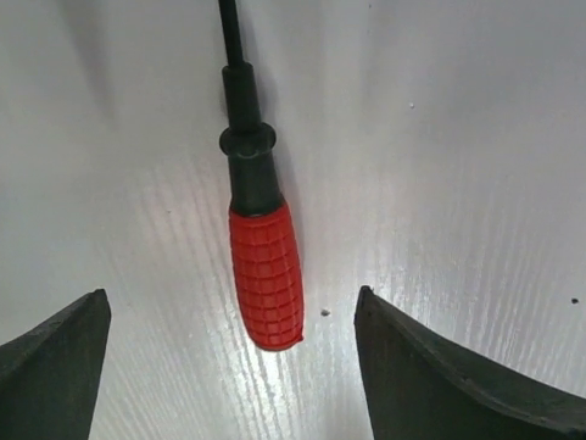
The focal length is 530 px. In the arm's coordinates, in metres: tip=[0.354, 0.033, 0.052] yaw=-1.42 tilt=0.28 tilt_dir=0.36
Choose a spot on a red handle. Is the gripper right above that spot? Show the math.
Red handle: at (266, 269)
Where the gripper would land: (234, 254)
Gap right in the picture ≈ 0.011 m
Gap up in the picture ≈ -0.004 m
Picture right, in the arm's axes = (cos(yaw), sin(yaw)) = (cos(-1.42), sin(-1.42)) = (0.150, -0.989)
Picture up, in the arm's axes = (-sin(yaw), cos(yaw)) = (0.989, 0.150)
Move = gap right · picture right + gap up · picture up = 0.011 · (0.150, -0.989) + (-0.004) · (0.989, 0.150) = (-0.002, -0.011) m
Target = tip + move = (0.354, 0.033) + (-0.002, -0.011) = (0.352, 0.022) m
Distance to move = √((-0.002)² + (-0.011)²) = 0.011 m
Lined up (within 0.02 m)? 0.011 < 0.02, so yes
